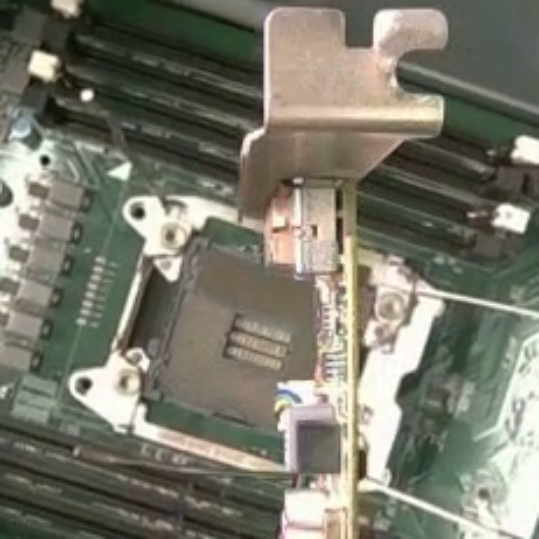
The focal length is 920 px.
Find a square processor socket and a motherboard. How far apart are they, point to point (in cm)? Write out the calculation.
Square processor socket: at (225, 332), depth ≈ 28.1 cm
Motherboard: at (24, 425), depth ≈ 27.6 cm
Gap in the image plane ≈ 6.7 cm
Depth gap = 28.1 - 27.6 = 0.5 cm
Distance = sqrt(gap in the image plane^2 + depth gap^2) = sqrt(6.7^2 + 0.5^2) = 6.7 cm
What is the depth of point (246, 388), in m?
0.282
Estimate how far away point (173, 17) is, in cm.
28.1
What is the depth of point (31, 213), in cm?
28.1
